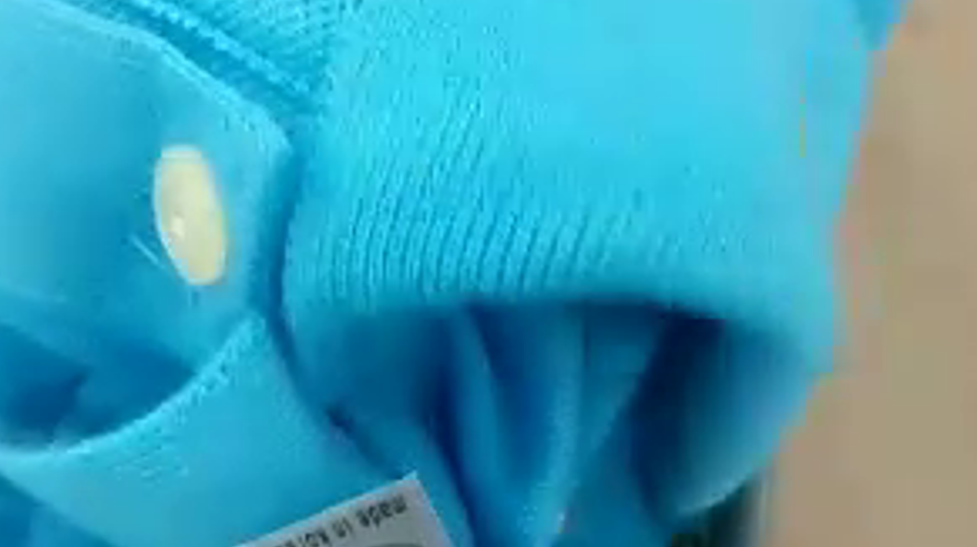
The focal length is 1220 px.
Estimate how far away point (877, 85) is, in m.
0.272
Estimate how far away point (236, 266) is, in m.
0.089
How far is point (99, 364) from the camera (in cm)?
10.6
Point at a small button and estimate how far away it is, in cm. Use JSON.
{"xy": [189, 203], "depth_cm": 9.0}
